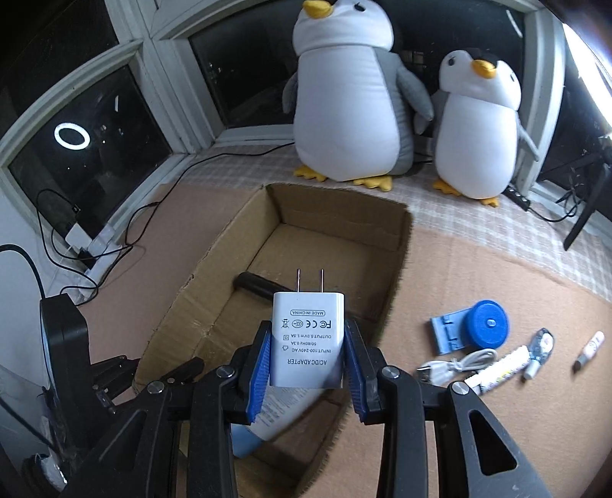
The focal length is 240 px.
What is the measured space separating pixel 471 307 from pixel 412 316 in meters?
0.067

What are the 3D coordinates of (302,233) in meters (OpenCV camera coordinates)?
(-0.006, -0.038, 0.277)

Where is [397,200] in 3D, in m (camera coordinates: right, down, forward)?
(0.121, -0.087, 0.292)

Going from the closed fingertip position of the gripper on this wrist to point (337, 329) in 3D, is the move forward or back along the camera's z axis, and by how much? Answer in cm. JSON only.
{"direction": "back", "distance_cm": 2.3}

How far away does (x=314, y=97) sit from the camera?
24.2 centimetres

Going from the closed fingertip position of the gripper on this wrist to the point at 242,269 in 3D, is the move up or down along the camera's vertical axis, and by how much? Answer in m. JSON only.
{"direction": "up", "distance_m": 0.032}

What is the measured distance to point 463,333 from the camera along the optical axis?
7.03 inches

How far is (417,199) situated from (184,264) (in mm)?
332

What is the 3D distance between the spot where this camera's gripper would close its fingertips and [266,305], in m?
0.116

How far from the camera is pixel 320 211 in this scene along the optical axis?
0.254m

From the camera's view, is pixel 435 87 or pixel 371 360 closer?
pixel 371 360

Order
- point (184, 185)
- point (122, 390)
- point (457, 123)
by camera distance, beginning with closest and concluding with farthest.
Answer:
point (122, 390), point (457, 123), point (184, 185)

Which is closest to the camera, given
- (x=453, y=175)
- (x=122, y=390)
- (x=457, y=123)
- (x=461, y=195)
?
(x=122, y=390)

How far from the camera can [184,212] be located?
0.371 meters

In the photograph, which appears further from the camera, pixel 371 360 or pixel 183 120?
pixel 183 120

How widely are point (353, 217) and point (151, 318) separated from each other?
0.284m

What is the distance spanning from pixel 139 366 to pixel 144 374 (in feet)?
0.036

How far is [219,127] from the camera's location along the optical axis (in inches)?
19.81

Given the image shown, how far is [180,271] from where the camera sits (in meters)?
0.295

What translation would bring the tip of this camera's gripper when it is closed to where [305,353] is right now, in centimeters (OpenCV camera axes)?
(-0.2, 0.4, -2.6)

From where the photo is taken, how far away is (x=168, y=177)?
47.4 cm

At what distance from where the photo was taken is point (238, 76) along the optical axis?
37.3cm

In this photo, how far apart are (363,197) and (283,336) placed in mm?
157

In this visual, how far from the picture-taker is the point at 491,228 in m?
0.238

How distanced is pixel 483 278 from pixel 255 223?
10.33 inches

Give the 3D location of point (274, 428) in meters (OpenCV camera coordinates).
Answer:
(-0.024, 0.119, 0.143)
